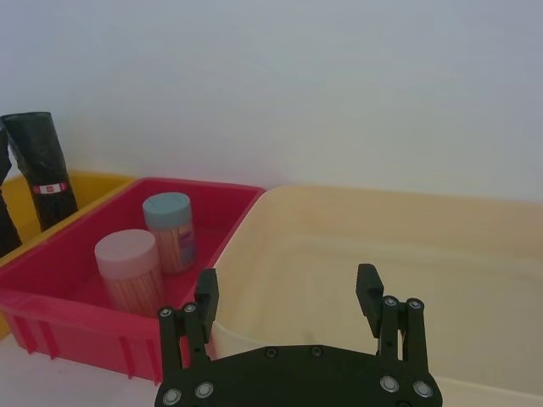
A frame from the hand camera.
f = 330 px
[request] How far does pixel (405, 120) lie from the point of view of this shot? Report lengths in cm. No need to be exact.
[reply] 35
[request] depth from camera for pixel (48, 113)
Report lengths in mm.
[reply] 386
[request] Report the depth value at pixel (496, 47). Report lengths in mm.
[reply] 298
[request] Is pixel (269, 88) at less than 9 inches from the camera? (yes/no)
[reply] no
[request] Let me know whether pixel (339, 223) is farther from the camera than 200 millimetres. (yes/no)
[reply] yes
